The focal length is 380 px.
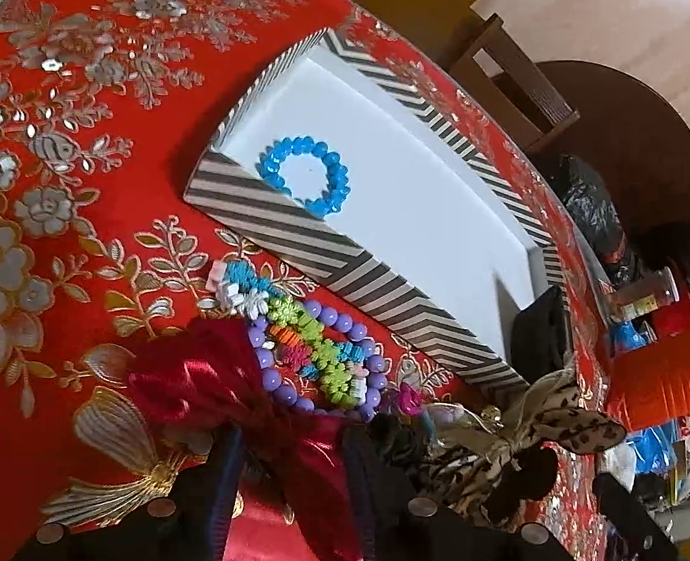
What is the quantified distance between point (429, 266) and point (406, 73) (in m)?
0.339

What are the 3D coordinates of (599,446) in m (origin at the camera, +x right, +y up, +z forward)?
(0.150, -0.085, 0.166)

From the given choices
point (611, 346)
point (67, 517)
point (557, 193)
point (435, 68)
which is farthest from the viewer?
point (557, 193)

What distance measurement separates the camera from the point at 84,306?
11.5cm

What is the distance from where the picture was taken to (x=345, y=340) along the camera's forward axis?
0.578 ft

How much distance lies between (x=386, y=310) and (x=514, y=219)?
27.2 cm

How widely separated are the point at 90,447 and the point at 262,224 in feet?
0.374

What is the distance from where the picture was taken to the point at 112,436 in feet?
0.337

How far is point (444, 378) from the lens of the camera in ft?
0.735

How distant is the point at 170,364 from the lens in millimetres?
115

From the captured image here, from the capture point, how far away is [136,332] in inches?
4.91

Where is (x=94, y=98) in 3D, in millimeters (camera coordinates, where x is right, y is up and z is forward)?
(-129, 106, 156)

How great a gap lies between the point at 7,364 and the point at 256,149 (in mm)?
166

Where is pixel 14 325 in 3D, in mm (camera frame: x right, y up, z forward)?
(-115, -11, 95)

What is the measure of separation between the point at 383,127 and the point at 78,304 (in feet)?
0.904

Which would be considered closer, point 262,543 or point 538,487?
point 262,543

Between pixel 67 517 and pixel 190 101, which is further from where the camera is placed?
pixel 190 101

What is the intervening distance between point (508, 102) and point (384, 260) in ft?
3.141

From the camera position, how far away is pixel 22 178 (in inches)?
4.57

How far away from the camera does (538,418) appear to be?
186mm

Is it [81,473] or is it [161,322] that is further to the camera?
[161,322]

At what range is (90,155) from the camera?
0.142 metres

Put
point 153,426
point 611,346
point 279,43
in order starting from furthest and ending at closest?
point 611,346, point 279,43, point 153,426
